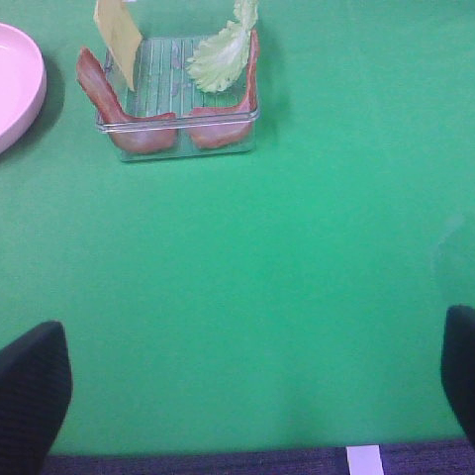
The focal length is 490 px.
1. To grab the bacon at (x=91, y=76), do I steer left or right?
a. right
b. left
b
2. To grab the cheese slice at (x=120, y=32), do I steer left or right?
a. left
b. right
a
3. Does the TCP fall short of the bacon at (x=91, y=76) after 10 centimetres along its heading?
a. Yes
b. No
a
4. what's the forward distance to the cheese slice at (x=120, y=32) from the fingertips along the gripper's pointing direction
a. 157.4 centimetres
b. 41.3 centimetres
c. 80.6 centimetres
b
